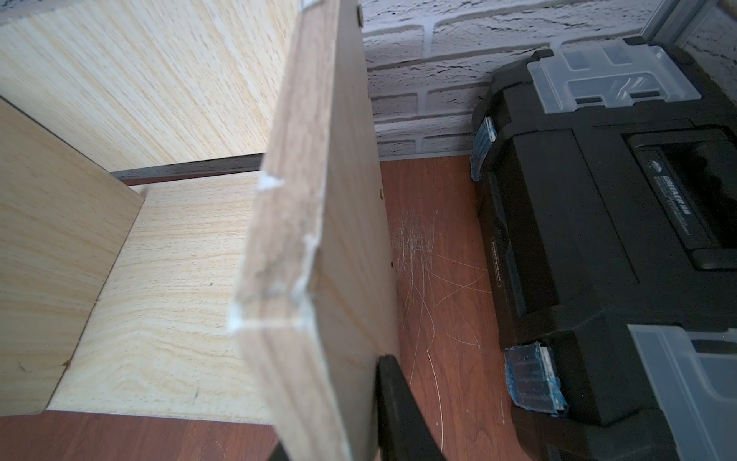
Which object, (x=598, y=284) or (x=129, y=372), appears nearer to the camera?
(x=129, y=372)

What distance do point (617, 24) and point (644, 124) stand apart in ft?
0.600

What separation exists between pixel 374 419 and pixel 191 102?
171 mm

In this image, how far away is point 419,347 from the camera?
349 mm

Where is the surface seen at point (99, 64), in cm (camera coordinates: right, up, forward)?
(-13.1, 7.7, 12.9)

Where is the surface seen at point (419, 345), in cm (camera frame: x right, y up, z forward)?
(8.0, -14.8, 35.0)

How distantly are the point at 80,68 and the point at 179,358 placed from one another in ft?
0.519

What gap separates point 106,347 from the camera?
0.563 feet

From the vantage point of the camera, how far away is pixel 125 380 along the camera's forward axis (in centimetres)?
16.0

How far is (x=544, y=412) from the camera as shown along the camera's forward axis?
20.5 centimetres

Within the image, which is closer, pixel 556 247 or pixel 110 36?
pixel 110 36

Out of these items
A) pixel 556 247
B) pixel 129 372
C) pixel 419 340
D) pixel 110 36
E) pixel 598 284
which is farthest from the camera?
pixel 419 340

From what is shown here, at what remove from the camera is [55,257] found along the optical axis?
170mm

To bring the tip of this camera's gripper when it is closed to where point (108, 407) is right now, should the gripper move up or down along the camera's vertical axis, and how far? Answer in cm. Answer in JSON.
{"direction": "down", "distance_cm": 5.2}

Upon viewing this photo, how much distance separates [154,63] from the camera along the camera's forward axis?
5.15 inches

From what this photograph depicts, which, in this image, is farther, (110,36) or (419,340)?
(419,340)

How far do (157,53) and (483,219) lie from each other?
1.270 ft

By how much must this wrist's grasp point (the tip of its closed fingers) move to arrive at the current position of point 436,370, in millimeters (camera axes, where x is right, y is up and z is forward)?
(98, -120, 238)

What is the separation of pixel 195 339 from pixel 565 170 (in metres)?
0.328

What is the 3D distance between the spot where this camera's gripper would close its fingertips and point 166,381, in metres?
0.141

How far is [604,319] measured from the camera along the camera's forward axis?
17.7cm

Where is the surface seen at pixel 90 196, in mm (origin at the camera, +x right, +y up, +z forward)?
(-200, 21, 190)

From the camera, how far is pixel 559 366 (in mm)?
201

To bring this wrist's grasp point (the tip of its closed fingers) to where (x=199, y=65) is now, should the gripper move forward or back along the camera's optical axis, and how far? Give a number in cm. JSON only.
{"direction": "forward", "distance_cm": 3.5}

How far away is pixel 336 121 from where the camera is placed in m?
0.063

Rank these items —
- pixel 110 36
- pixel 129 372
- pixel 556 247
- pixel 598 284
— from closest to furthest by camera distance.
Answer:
1. pixel 110 36
2. pixel 129 372
3. pixel 598 284
4. pixel 556 247

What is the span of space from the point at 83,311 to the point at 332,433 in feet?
0.753
